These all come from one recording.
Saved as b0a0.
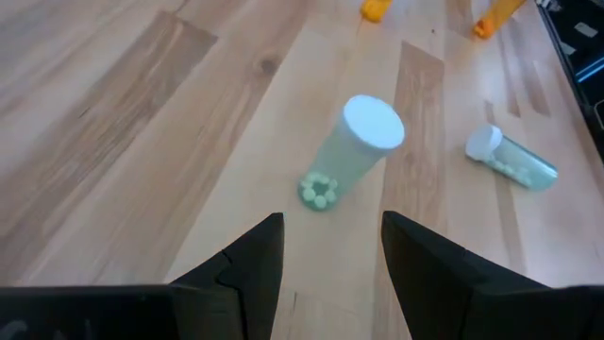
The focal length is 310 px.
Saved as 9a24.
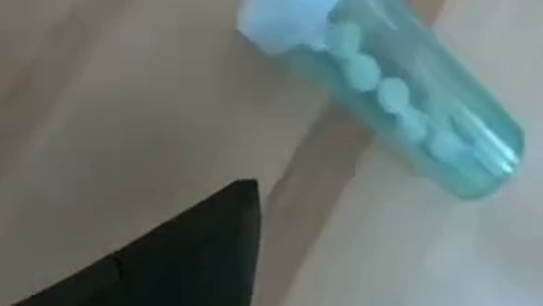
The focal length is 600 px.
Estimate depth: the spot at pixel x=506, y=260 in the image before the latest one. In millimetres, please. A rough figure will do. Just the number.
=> 189
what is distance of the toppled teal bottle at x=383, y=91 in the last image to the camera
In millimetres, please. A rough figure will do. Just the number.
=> 112
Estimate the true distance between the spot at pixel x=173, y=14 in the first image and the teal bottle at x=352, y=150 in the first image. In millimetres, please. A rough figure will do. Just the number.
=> 163
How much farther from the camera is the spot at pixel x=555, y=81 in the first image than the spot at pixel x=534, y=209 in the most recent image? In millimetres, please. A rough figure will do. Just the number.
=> 214
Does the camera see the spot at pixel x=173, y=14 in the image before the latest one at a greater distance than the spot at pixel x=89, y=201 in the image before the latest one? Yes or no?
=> yes
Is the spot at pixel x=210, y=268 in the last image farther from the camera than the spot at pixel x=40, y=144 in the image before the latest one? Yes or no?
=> no
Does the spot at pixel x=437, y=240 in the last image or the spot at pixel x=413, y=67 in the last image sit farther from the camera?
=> spot at pixel x=437, y=240 in the last image
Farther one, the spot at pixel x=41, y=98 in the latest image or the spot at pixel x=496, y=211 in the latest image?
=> spot at pixel x=496, y=211 in the latest image
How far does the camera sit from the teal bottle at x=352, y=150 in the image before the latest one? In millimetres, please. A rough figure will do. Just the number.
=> 116
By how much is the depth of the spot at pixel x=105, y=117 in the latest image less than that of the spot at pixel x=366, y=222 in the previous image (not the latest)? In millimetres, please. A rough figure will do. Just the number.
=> 55
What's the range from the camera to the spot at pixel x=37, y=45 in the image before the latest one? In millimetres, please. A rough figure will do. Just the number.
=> 153
